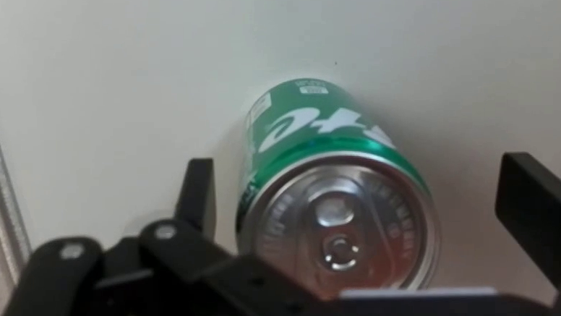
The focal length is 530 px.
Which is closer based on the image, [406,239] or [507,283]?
[406,239]

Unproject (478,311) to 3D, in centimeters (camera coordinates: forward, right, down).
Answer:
(9.7, 3.5, 2.7)

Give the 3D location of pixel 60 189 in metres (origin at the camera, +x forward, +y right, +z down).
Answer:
(0.243, -0.102, 0.014)

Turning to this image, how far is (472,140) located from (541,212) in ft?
0.356

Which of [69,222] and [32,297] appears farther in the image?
[69,222]

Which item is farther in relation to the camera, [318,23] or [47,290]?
[318,23]

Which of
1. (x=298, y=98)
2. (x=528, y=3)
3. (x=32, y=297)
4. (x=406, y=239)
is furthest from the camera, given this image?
(x=528, y=3)

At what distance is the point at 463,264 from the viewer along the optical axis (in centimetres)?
26.6

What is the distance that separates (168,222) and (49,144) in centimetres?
14.3

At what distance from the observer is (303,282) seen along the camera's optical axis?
155 millimetres

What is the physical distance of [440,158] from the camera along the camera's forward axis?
248mm

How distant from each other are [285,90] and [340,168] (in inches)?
3.07

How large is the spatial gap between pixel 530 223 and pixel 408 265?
0.035m

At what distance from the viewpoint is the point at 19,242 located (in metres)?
0.249

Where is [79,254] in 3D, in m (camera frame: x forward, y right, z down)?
(0.107, -0.040, 0.019)

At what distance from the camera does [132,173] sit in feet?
0.795

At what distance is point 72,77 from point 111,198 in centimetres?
5.8

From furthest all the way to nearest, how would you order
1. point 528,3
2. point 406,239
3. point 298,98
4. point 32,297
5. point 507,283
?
1. point 507,283
2. point 528,3
3. point 298,98
4. point 406,239
5. point 32,297

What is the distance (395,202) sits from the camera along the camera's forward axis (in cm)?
15.1

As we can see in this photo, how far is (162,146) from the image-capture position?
0.783 ft

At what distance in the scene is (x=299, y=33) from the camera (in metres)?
0.226

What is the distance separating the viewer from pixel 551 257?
138mm

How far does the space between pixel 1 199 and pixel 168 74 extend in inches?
3.87
